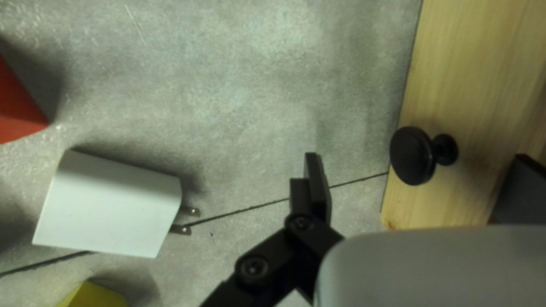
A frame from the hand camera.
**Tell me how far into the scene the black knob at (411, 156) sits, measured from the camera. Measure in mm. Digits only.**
171

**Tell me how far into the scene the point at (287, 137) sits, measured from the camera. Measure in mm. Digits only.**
184

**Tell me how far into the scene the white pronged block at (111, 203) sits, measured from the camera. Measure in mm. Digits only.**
139

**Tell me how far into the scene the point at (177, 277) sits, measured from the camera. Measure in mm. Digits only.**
203

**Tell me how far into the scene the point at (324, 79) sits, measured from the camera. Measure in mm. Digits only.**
176

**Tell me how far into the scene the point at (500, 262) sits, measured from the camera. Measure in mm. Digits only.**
71

